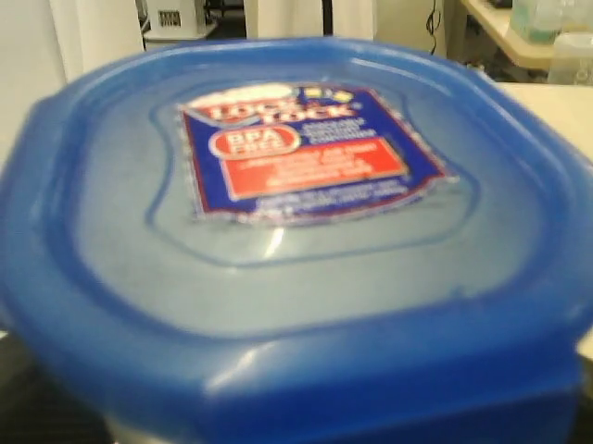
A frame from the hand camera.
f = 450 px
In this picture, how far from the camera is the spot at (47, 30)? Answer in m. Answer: Approx. 0.537m
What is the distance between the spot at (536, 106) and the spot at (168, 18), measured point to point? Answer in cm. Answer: Approx. 246.5cm
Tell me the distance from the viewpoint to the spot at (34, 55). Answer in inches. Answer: Approx. 20.5in
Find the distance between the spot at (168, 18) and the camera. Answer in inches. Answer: Approx. 103.6in
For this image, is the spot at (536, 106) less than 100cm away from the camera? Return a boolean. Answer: True
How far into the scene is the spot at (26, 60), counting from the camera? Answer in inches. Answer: Approx. 20.0in
